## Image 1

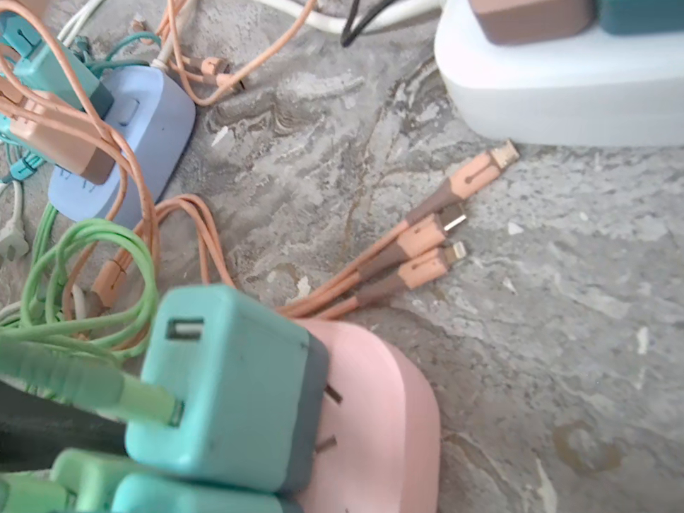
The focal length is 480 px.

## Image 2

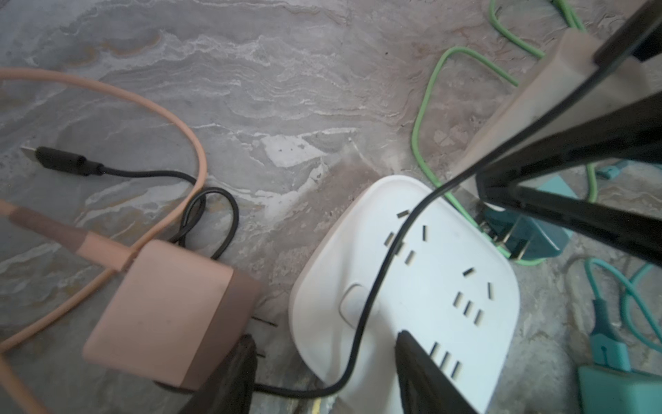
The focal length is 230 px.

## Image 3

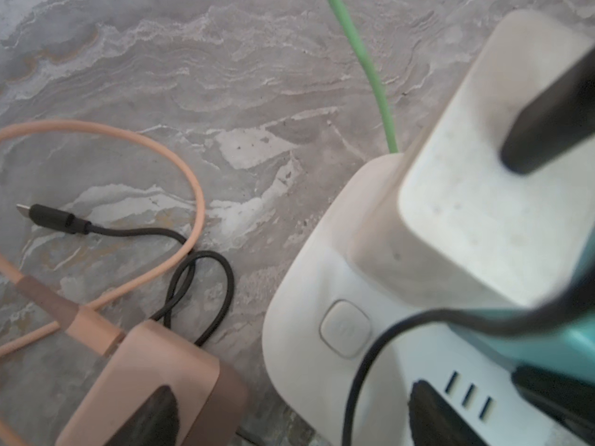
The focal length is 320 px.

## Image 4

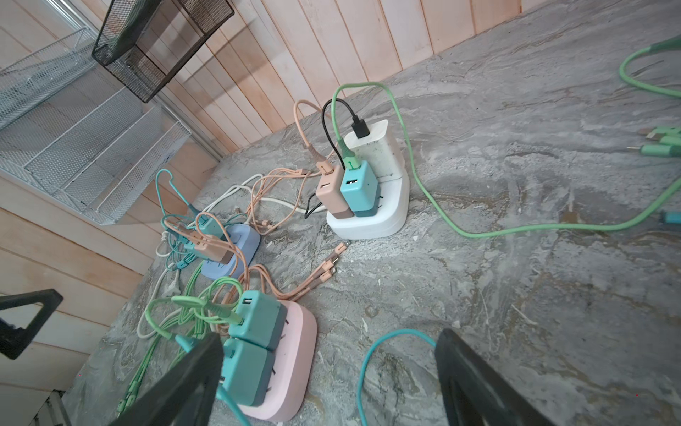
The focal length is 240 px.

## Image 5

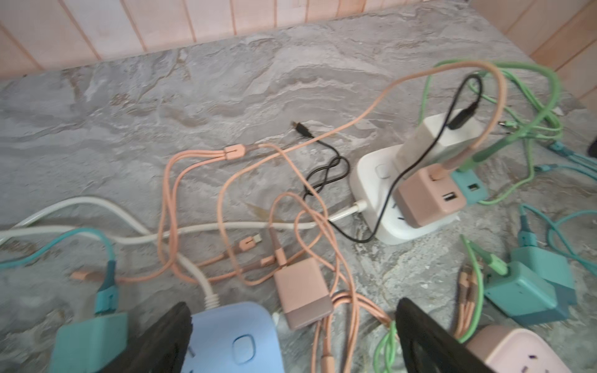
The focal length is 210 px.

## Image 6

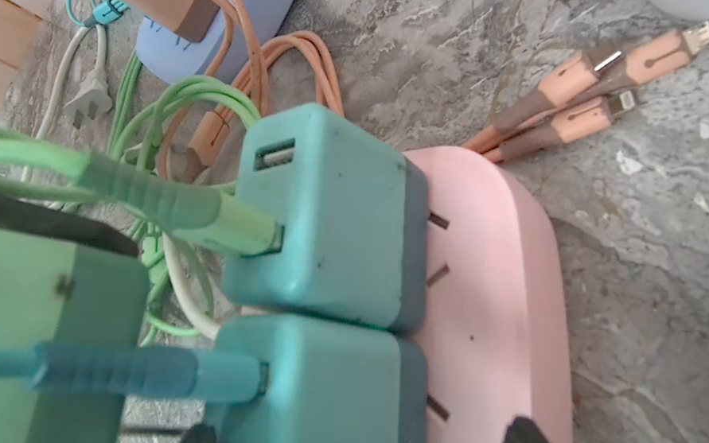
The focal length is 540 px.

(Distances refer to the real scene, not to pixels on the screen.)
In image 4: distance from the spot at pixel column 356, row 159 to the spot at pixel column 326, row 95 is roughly 447 mm
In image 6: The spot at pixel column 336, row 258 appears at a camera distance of 107 mm.
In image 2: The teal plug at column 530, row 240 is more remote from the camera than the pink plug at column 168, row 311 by 60 mm.
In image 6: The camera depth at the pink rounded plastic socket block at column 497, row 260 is 127 mm.
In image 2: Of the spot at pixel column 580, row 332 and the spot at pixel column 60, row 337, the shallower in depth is the spot at pixel column 60, row 337.
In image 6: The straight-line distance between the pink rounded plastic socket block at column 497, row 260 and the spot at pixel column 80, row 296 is 86 mm.
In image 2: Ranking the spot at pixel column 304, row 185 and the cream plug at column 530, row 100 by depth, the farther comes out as the spot at pixel column 304, row 185.
